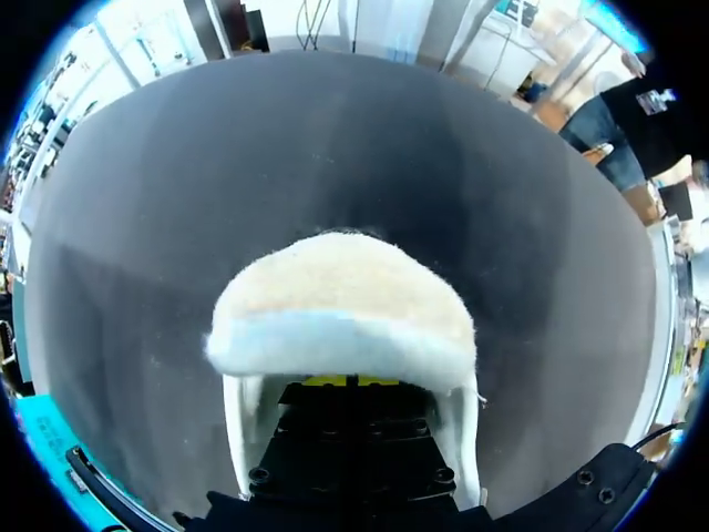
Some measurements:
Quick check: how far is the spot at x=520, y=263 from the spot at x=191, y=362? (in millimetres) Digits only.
261
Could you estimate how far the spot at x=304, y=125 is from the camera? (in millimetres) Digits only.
162
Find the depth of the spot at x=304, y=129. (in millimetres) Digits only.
161
